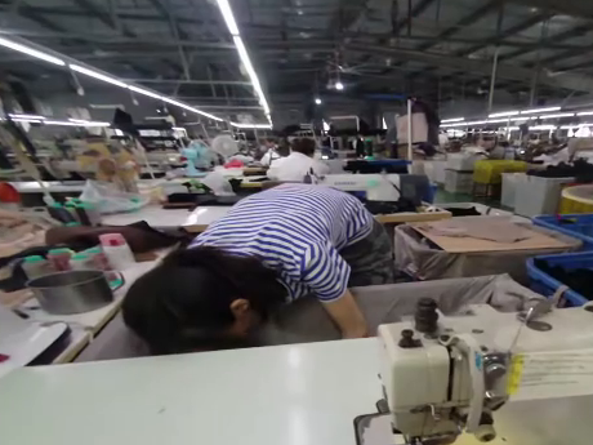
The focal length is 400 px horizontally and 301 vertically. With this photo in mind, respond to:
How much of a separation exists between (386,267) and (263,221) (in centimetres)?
46.8

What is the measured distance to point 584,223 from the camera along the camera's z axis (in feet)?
6.088

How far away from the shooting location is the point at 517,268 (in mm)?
1291

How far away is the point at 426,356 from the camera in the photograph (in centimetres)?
26.7

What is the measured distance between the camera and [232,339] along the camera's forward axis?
2.553 ft

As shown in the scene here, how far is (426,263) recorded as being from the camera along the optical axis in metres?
1.390

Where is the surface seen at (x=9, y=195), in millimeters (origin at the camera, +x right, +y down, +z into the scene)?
(-1221, -111, 2294)

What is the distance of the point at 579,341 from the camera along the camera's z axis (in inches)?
10.05

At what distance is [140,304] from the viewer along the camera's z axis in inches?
28.14

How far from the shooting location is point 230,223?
911 millimetres

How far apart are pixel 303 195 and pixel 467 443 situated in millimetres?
789

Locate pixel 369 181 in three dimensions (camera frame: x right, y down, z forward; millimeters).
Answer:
(346, -258, 2002)

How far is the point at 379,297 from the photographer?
101.6 cm

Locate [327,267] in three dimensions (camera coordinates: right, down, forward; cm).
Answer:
(6.1, 11.9, 84.0)

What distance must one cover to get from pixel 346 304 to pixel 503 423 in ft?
1.726
